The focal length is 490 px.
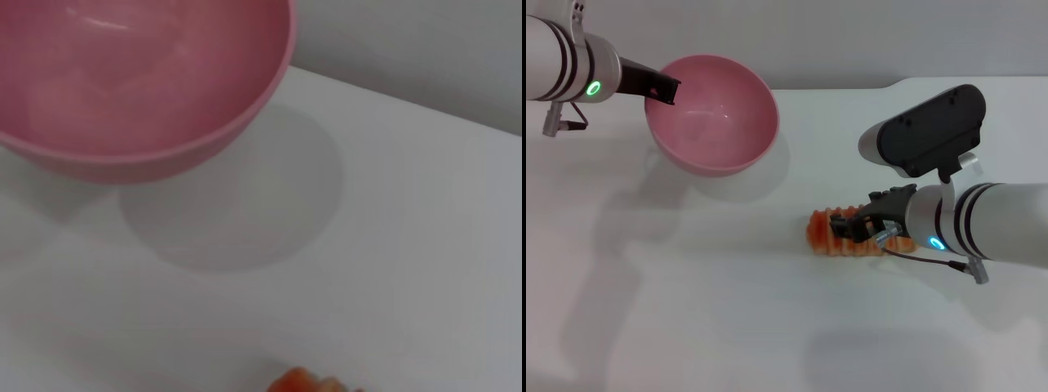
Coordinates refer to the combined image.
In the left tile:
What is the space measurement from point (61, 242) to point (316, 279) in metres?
0.153

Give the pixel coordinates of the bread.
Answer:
(303, 380)

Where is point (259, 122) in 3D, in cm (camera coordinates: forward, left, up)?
(37.5, 0.6, 5.6)

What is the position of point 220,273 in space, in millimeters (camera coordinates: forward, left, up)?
(285, 27, -44)

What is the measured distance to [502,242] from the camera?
0.306 meters

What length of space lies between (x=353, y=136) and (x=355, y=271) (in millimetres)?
119

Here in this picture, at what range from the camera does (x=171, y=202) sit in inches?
12.55

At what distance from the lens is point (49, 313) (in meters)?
0.266

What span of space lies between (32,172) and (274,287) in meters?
0.182

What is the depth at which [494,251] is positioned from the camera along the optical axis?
301 millimetres

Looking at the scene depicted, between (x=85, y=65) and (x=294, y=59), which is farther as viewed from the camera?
(x=294, y=59)

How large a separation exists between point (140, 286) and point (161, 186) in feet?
0.248

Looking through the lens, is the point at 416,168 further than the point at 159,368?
Yes

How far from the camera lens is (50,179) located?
0.329 m

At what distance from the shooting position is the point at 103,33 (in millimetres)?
281

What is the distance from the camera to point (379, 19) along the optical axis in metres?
0.384

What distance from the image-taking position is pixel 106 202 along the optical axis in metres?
0.317
